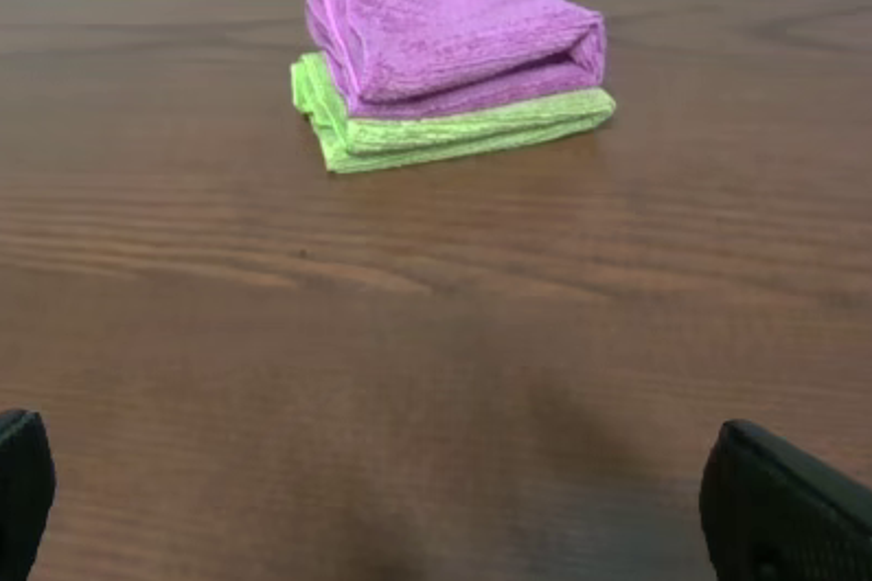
Exercise: find the lateral displacement from the fingertips to the lime-green cloth at pixel <362, 143>. Measure in m. Return JSON. Positive means right.
Answer: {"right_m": -0.004}
Would a 0.38 meters advance of the TCP along its approach vector fall short of the purple cloth at pixel <450, 36>? Return JSON.
Answer: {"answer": false}
Tell me the sideways distance I'd have to cover to line up with the purple cloth at pixel <450, 36>. Measure in m. Return JSON. Count right as positive.
Answer: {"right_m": 0.041}
Ignoring left-right and up-down, how far ahead of the fingers along the tool axis is the lime-green cloth at pixel <362, 143>, in m? Return JSON.
Answer: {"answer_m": 0.271}
